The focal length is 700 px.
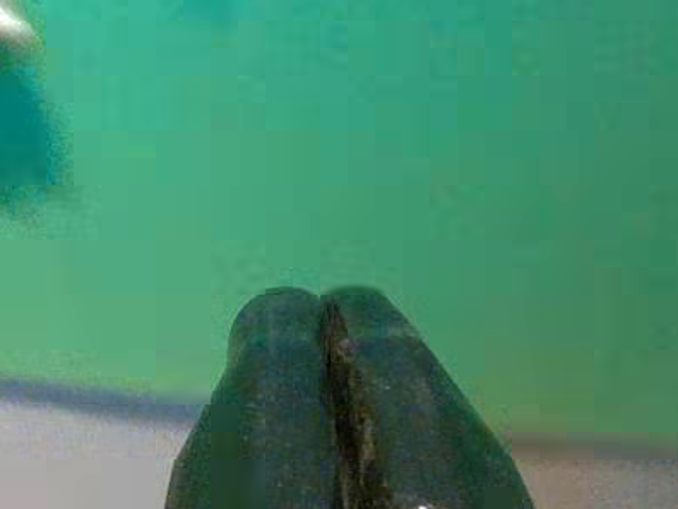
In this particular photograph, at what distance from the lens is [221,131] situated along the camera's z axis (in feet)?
0.819

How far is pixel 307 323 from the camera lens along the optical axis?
0.084 meters

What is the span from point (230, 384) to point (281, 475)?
1.7cm

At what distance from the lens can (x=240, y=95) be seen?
0.797ft

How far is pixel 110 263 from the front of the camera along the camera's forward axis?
0.280 m

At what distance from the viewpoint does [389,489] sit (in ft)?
0.201

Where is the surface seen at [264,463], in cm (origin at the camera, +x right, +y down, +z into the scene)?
(-0.7, 1.8, 6.0)

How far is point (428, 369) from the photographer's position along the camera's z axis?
7.5cm

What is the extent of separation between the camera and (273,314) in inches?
3.38

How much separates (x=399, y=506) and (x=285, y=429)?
12 mm

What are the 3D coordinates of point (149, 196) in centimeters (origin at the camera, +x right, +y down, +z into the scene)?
(-7.4, -2.2, 26.3)

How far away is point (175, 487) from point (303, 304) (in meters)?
0.031

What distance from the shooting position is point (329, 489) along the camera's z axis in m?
0.061

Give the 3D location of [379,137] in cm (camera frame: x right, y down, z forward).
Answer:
(1.4, -4.2, 25.5)

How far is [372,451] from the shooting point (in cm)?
6.4
